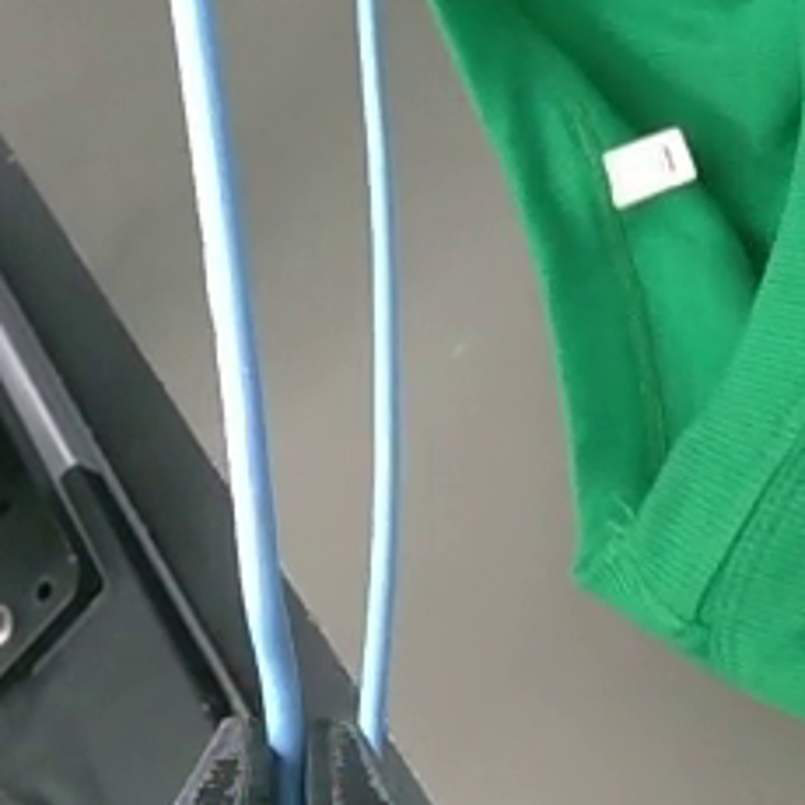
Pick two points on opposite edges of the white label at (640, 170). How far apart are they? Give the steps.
True span ~ 1.7 cm
Edges: (610, 183), (688, 151)
Span in pixels = sqrt((688 - 610)**2 + (183 - 151)**2) = 84 px
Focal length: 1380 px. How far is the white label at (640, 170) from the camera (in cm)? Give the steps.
Distance = focal length * true span / span in pixels = 1380 * 1.7 / 84 = 27.9 cm
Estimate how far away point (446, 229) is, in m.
0.380
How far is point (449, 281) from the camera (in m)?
0.375
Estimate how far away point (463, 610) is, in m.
0.344
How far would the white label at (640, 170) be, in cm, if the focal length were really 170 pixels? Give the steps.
Distance = focal length * true span / span in pixels = 170 * 1.7 / 84 = 3.4 cm
